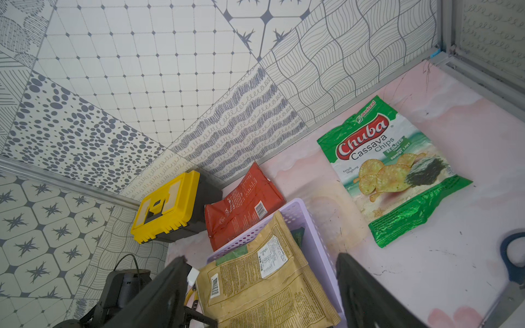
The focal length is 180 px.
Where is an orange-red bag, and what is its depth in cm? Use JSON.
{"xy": [256, 198], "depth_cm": 59.7}
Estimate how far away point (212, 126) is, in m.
0.59
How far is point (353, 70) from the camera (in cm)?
50.9
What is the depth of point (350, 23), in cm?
42.7
